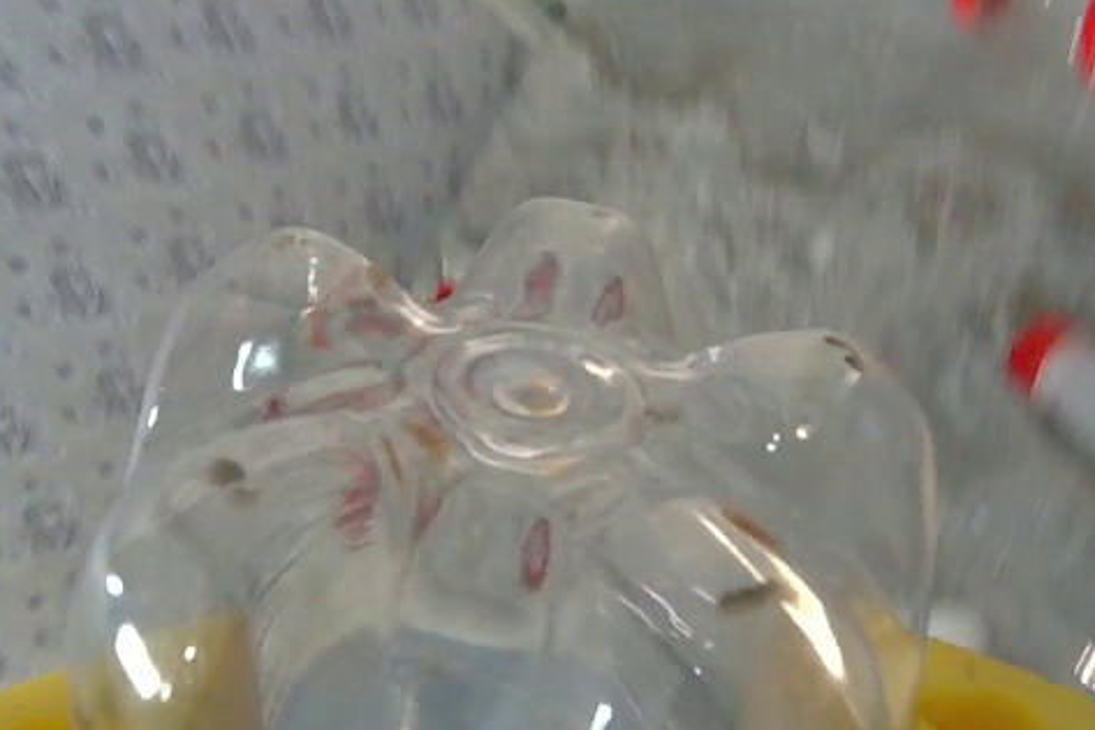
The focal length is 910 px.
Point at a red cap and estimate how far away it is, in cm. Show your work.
Pixel: (1045, 334)
Endpoints: (1012, 382), (1056, 316)
Size in the image = sqrt((1056 - 1012)**2 + (382 - 316)**2) = 79 px
Actual size ~ 3.1 cm
Distance = focal length * actual size / size in the image = 910 * 3.1 / 79 = 35.7 cm
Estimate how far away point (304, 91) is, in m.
0.745
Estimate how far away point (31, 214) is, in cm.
64.7
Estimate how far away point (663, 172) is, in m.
0.609
